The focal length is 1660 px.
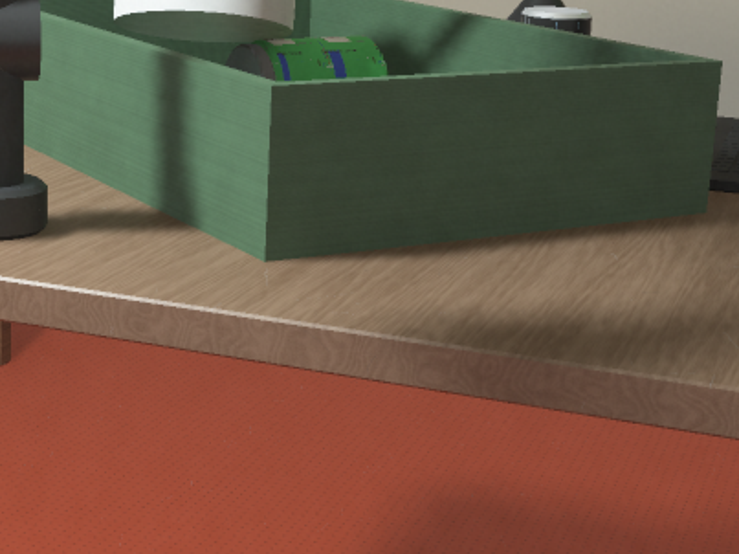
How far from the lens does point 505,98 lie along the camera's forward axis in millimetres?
1200

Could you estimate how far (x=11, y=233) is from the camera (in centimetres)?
113.8

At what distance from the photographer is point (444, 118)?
117.5 cm

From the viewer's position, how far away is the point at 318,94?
1113mm

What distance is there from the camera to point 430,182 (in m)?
1.182

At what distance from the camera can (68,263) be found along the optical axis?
1.093m

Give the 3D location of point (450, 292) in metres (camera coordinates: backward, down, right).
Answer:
(-1.074, 0.010, 0.051)

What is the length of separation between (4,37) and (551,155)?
1.334 ft

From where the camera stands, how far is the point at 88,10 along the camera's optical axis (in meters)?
1.636

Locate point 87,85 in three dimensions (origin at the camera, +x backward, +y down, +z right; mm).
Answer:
(-1342, -156, -230)

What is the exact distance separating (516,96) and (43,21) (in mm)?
443

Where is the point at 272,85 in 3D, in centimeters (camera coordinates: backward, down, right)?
(-109.3, -12.6, -6.4)

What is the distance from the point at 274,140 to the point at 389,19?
1.910 ft

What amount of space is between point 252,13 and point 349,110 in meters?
0.355

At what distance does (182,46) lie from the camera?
5.589 feet

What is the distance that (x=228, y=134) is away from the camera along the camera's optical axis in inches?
45.20
